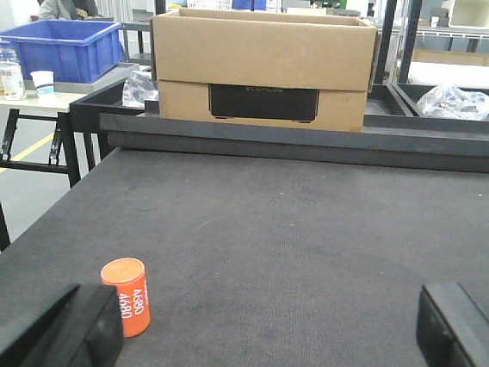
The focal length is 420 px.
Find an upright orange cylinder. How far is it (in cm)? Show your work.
Position in the image: (126, 295)
Edges: (117, 259), (146, 328)
Size in the image = sqrt((146 - 117)^2 + (328 - 259)^2) = 75 px
Real size ≈ 8.4 cm
Distance = focal length * real size / size in the image = 420 * 8.4 / 75 = 47.0 cm
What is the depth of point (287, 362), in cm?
44.6
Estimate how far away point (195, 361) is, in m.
0.441
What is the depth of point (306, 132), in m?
0.917
